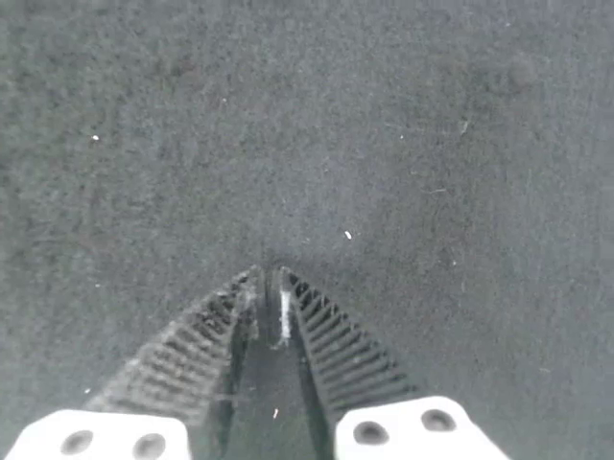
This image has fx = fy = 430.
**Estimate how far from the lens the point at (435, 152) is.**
14.4 centimeters

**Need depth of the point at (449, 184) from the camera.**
14.6 centimeters

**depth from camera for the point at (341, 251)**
13.5 centimeters

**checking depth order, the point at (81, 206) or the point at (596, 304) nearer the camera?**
the point at (81, 206)

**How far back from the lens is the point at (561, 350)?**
15.8 centimeters

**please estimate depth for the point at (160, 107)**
12.0 centimeters

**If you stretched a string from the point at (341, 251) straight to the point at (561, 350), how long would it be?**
9.3 centimeters

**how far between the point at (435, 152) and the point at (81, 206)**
10.8 centimeters

